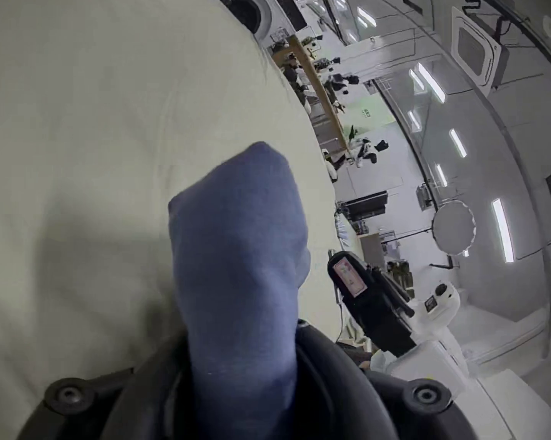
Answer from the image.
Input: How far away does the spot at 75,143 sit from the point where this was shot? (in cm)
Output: Close to 9.0cm.
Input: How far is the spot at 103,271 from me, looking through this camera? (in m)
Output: Approximately 0.097m.
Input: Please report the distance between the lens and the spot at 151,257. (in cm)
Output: It's roughly 13.1cm from the lens.
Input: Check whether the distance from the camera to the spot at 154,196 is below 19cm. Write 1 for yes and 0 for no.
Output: 1
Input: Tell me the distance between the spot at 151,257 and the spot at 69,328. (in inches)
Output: Straight line: 2.9in.
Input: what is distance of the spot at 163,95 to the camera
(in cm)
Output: It's roughly 17.3cm from the lens.
